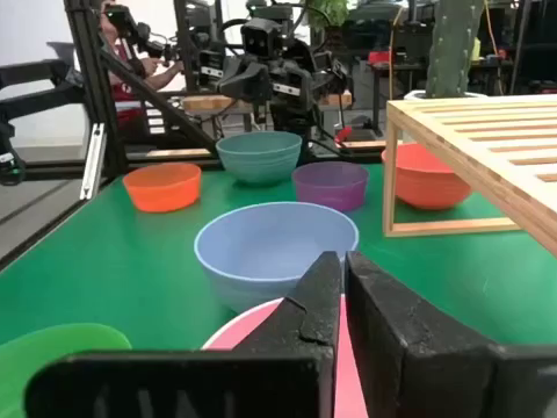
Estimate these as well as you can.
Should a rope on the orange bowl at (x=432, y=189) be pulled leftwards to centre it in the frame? Yes
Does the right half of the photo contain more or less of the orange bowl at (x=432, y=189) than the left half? More
